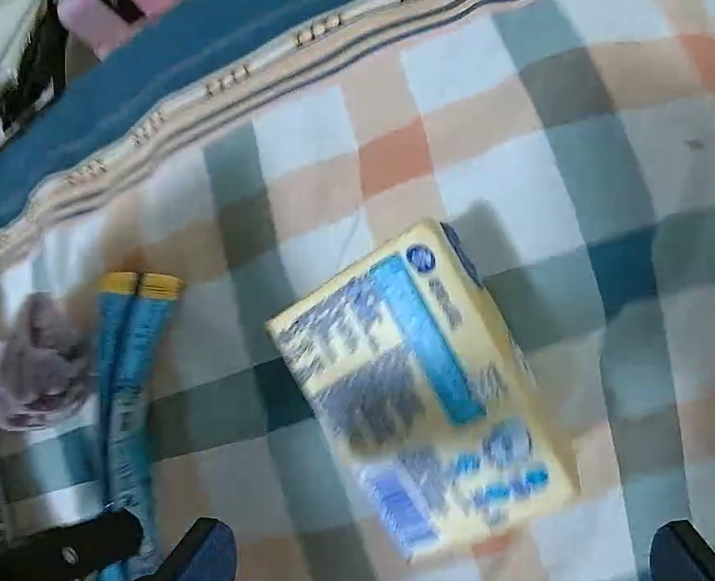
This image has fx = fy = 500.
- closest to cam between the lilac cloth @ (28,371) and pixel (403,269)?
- Pixel (403,269).
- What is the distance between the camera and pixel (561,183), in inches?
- 6.3in.
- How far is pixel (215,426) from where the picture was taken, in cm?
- 20.5cm.
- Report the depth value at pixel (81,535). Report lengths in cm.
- 15.9cm.
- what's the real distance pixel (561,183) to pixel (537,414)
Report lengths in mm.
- 81mm.
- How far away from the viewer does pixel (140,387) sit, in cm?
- 21.9cm.
